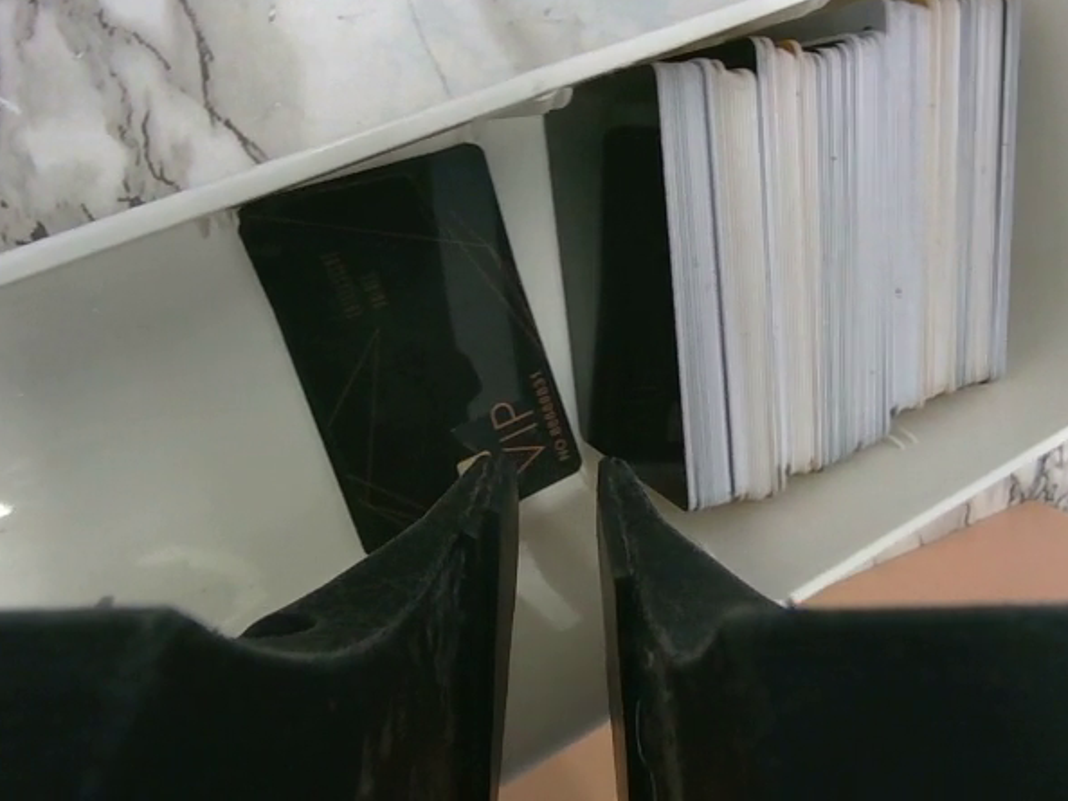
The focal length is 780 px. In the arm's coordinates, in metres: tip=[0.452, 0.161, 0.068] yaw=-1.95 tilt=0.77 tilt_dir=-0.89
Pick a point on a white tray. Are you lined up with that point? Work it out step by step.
White tray: at (71, 459)
Spot straight below the gripper: (481, 414)
Gap right in the image ≈ -0.086 m
Gap up in the image ≈ 0.000 m
Image right, in the arm's axes = (cos(yaw), sin(yaw)) = (cos(-1.95), sin(-1.95)) = (-0.370, -0.929)
Image up, in the arm's axes = (-sin(yaw), cos(yaw)) = (0.929, -0.370)
Move = gap right * image right + gap up * image up = -0.086 * (-0.370, -0.929) + 0.000 * (0.929, -0.370) = (0.032, 0.080) m
Goal = tip + move = (0.452, 0.161) + (0.032, 0.080) = (0.484, 0.241) m
Distance to move = sqrt(0.032^2 + 0.080^2) = 0.086 m
Lined up (within 0.02 m)? 0.086 >= 0.02, so no
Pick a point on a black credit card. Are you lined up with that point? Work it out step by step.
Black credit card: at (379, 243)
Spot straight below the gripper: (481, 414)
Gap right in the image ≈ -0.021 m
Gap up in the image ≈ 0.041 m
Image right, in the arm's axes = (cos(yaw), sin(yaw)) = (cos(-1.95), sin(-1.95)) = (-0.370, -0.929)
Image up, in the arm's axes = (-sin(yaw), cos(yaw)) = (0.929, -0.370)
Move = gap right * image right + gap up * image up = -0.021 * (-0.370, -0.929) + 0.041 * (0.929, -0.370) = (0.046, 0.004) m
Goal = tip + move = (0.452, 0.161) + (0.046, 0.004) = (0.498, 0.165) m
Distance to move = sqrt(0.046^2 + 0.004^2) = 0.046 m
Lined up (within 0.02 m)? 0.046 >= 0.02, so no
